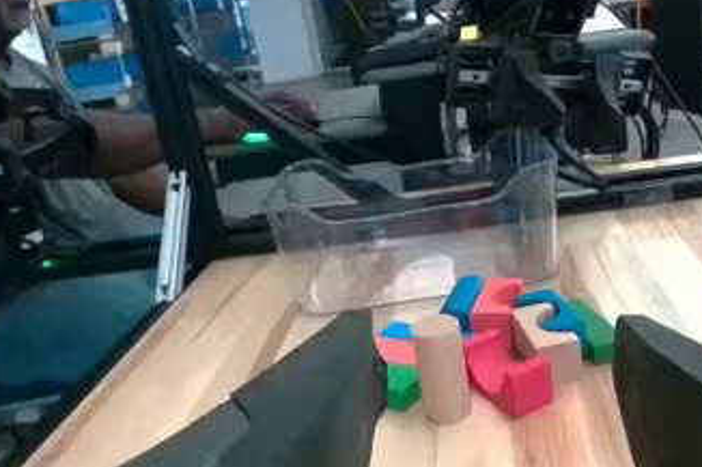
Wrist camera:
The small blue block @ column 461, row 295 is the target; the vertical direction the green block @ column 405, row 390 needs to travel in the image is up.
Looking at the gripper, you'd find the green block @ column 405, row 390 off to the left in this shot.
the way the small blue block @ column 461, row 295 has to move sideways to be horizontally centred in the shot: left.
